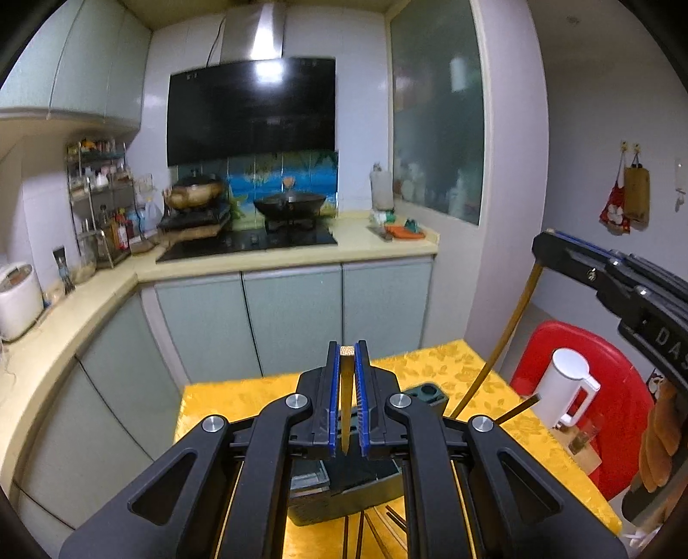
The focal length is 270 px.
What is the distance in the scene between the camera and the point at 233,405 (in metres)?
0.436

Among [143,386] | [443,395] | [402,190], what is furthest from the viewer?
[402,190]

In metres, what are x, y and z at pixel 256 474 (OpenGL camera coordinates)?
(-0.021, -0.046, -0.050)

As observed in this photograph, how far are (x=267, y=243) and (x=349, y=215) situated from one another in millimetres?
608

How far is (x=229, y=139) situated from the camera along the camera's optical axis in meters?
1.028

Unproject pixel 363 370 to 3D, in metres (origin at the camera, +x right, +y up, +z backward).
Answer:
(0.008, -0.032, -0.098)

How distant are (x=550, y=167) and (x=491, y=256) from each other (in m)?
1.620

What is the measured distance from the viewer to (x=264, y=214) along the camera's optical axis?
3.413ft

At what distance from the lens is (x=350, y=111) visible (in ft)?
3.961

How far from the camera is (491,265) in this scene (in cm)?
78.2

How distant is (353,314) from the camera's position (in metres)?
1.059

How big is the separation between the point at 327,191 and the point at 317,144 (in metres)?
0.288

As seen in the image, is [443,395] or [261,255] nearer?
[443,395]

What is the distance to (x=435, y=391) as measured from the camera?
0.277 meters

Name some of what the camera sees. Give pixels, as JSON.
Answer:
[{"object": "chopstick", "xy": [346, 413]}]

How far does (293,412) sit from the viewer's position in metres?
0.074

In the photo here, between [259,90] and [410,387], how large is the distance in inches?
52.02

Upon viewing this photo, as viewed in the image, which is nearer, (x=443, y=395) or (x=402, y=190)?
(x=443, y=395)
